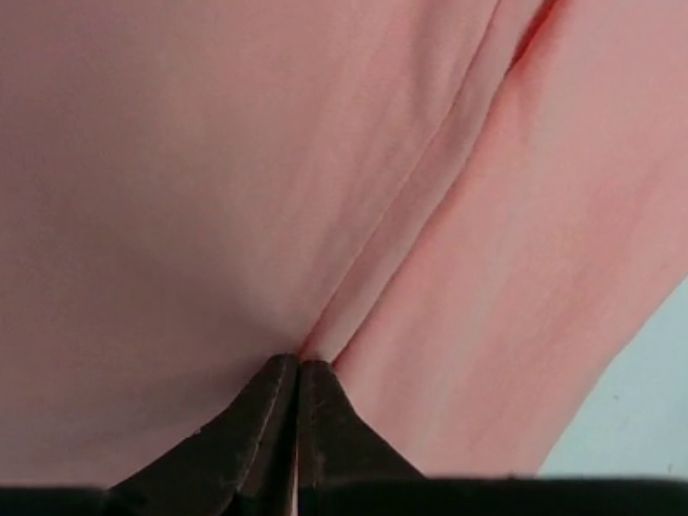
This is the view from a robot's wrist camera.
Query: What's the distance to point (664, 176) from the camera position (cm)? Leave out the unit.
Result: 17.7
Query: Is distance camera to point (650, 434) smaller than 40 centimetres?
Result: yes
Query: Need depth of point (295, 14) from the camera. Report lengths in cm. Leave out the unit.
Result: 11.3
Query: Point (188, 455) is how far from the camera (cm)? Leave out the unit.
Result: 8.9
